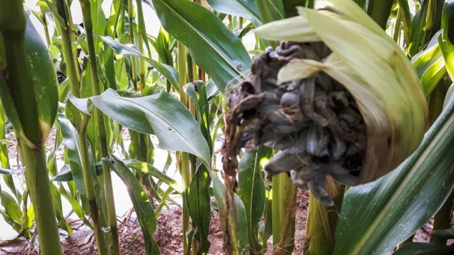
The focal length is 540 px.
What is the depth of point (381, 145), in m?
0.67
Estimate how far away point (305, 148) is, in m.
0.65
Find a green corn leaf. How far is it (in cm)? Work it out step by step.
Position in the image: (157, 121)
Opposite edges: (93, 97), (207, 145)
Apparent size = sqrt((207 - 93)**2 + (145 - 97)**2) = 124 px
True size ~ 23.0 cm
Distance from the camera = focal length * true size / apparent size = 540 * 23.0 / 124 = 100.2 cm
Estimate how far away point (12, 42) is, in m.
0.79
